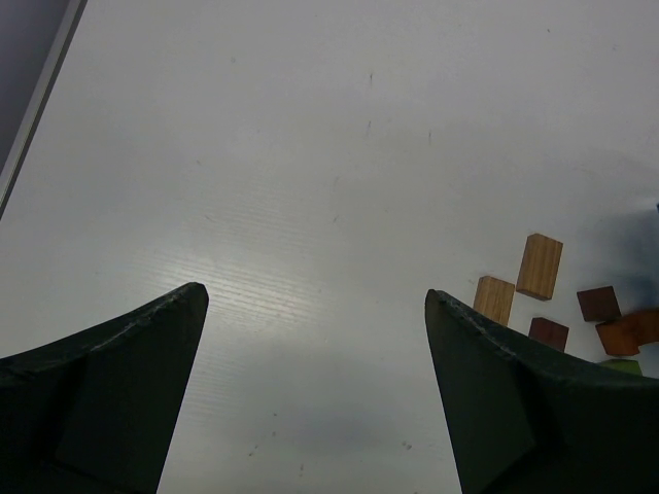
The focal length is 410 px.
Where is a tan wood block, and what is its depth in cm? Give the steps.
Position in the image: (539, 272)
Opposite edges: (532, 297), (547, 236)
Size in pixels = √((547 - 532)² + (297 - 236)²) = 63 px
Real size ≈ 6.1 cm
Depth = focal length · real size / size in pixels = 410 · 6.1 / 63 = 39.7 cm
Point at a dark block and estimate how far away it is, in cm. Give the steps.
Position in the image: (598, 303)
Opposite edges: (595, 290), (603, 321)
Size in pixels = √((603 - 595)² + (321 - 290)²) = 32 px
Real size ≈ 3.0 cm
Depth = focal length · real size / size in pixels = 410 · 3.0 / 32 = 38.4 cm
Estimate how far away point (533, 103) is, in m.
0.435
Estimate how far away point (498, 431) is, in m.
0.086
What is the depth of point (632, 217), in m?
0.421
